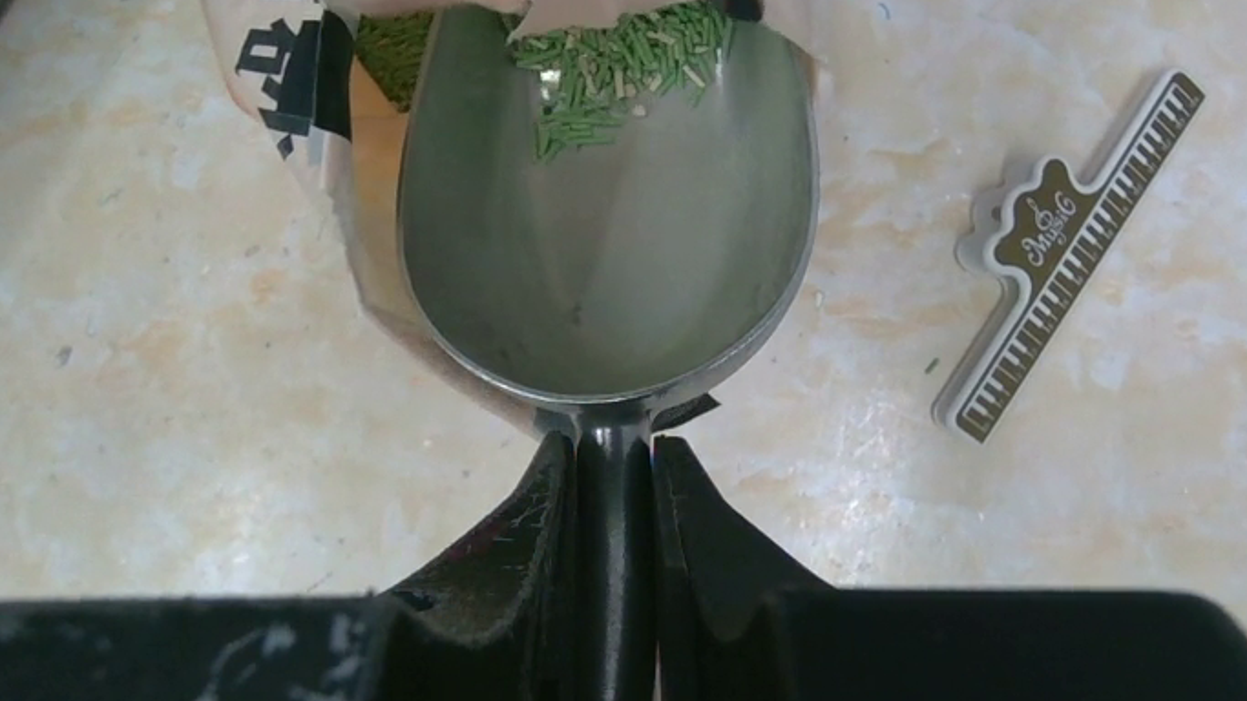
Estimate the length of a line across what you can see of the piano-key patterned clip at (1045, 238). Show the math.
Physical span ≈ 4.5 cm
Edge pixels: (982, 198), (1094, 270)
Span in the image = √((1094 - 982)² + (270 - 198)²) = 133 px
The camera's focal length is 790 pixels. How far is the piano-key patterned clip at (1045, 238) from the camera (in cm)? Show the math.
Depth = focal length × physical span / span in the image = 790 × 4.5 / 133 = 26.7 cm
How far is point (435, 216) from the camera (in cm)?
14.8
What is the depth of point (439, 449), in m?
0.291
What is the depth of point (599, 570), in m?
0.118
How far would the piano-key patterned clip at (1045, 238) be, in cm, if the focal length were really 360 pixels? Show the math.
Depth = focal length × physical span / span in the image = 360 × 4.5 / 133 = 12.2 cm
